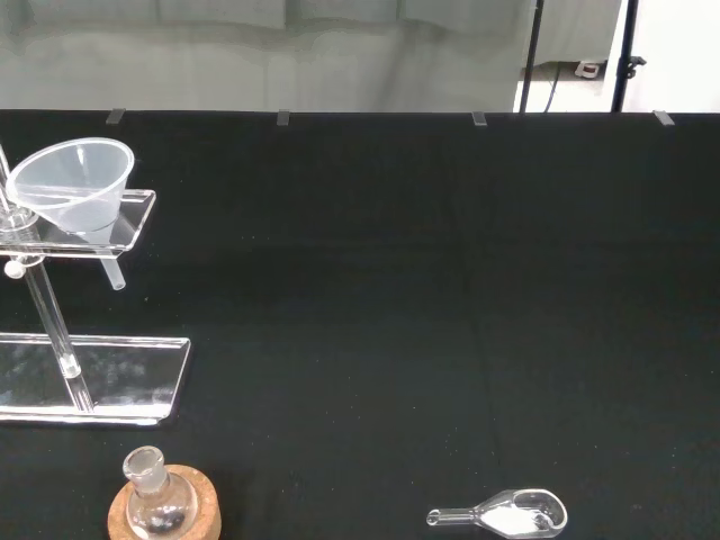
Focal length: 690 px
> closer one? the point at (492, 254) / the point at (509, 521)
point at (509, 521)
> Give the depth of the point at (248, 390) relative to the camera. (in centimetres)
63.3
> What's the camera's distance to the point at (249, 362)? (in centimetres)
66.0
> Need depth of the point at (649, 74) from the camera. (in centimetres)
157.0
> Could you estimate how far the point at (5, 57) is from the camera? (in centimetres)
136.7
